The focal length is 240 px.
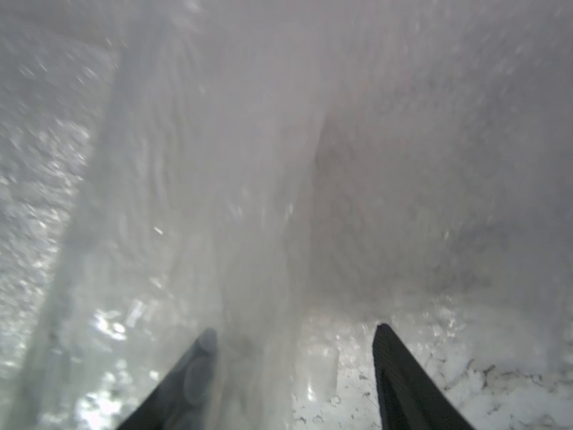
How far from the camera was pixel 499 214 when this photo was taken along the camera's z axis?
0.15 metres

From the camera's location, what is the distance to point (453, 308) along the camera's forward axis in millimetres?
153

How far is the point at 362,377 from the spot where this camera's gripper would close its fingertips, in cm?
9.2

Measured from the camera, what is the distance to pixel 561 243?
14.8 cm

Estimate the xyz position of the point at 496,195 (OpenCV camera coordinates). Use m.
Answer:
(0.134, -0.011, 0.152)

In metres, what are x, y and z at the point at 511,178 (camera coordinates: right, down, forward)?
(0.142, -0.021, 0.151)

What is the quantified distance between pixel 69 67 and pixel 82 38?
0.95 inches

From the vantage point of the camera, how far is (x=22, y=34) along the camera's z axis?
7.61 inches

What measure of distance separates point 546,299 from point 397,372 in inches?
5.69

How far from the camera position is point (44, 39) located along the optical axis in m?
0.19

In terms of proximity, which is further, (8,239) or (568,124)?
(8,239)

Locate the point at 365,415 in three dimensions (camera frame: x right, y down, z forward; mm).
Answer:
(51, 119, 157)

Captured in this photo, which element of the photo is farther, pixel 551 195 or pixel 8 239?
pixel 8 239

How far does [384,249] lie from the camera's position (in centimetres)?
15.8

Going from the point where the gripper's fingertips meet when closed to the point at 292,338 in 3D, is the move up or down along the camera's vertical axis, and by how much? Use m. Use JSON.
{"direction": "down", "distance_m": 0.028}

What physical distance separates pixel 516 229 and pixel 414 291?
7.3cm

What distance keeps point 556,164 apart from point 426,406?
6.90 inches

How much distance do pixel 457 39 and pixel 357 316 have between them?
0.18 metres

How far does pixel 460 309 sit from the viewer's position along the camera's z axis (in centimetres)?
15.3

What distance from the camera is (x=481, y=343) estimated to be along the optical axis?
0.496ft

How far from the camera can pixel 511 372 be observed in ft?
0.49

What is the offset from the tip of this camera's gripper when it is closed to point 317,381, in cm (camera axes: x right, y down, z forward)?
(1.9, 5.3, 6.4)

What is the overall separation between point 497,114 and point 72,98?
0.30m

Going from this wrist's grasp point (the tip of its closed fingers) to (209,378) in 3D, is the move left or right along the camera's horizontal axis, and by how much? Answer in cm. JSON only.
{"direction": "left", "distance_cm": 5.3}
